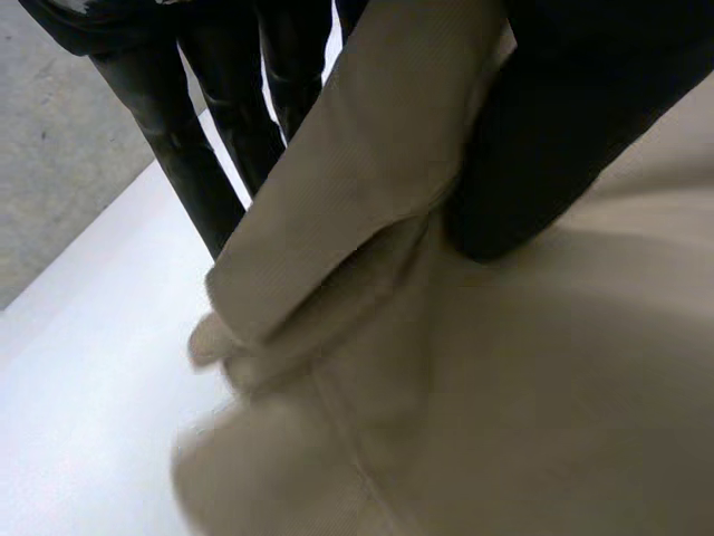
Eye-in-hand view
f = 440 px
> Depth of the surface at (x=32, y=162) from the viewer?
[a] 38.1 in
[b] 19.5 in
b
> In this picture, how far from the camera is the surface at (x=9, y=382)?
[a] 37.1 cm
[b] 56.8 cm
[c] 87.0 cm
a
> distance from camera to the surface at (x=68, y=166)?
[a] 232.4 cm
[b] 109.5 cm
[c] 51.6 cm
c
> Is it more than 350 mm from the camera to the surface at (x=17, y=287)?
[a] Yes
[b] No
a
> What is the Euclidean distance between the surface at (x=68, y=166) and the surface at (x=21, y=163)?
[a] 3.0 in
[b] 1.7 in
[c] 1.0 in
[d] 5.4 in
b
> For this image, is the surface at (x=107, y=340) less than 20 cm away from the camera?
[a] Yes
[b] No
b
